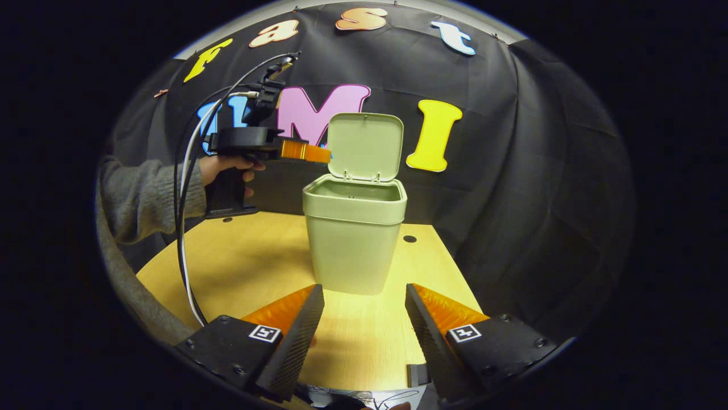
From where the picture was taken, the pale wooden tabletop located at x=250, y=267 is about 0.452m away.
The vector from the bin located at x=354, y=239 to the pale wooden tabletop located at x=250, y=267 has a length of 0.379m.
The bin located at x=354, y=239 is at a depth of 0.336m.
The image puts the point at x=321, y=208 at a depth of 0.319m.
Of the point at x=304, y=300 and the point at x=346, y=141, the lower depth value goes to the point at x=304, y=300.
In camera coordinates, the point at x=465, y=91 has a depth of 0.433m.
